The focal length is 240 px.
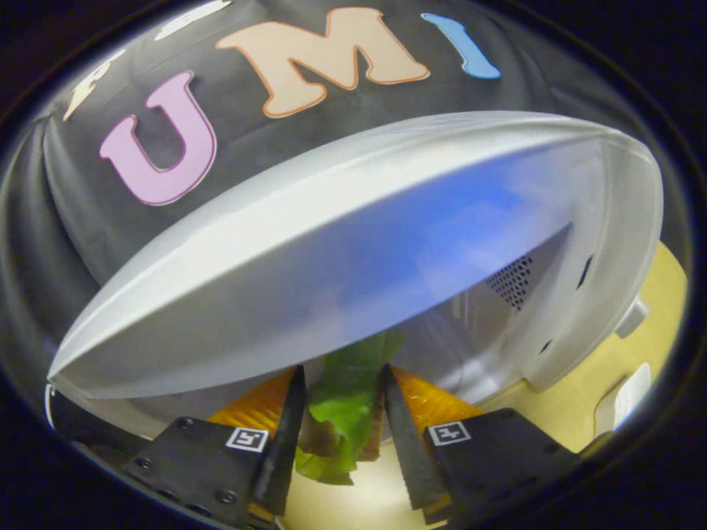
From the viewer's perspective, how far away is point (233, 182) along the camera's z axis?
0.383 metres

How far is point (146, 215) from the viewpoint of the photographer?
0.355 meters

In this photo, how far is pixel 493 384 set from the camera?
0.156 metres

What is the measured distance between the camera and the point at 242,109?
297 mm

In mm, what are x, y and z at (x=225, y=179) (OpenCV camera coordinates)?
(-240, -189, 373)

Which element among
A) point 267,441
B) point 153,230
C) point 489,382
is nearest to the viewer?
point 267,441

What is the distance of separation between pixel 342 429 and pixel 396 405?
31mm

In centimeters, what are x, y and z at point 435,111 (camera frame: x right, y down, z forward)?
(18.4, -37.3, 37.7)

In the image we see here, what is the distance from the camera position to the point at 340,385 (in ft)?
0.362

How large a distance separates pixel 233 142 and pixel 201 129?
3.07 inches

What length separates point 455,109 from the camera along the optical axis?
378mm

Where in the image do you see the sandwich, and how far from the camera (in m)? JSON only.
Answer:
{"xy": [343, 412], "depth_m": 0.097}

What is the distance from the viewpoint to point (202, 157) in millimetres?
332

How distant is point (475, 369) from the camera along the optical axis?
170 millimetres

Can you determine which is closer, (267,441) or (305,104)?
(267,441)

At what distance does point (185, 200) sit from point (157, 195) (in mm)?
76

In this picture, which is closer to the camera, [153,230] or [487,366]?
[487,366]

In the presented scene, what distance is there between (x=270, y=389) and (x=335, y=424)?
0.127 feet
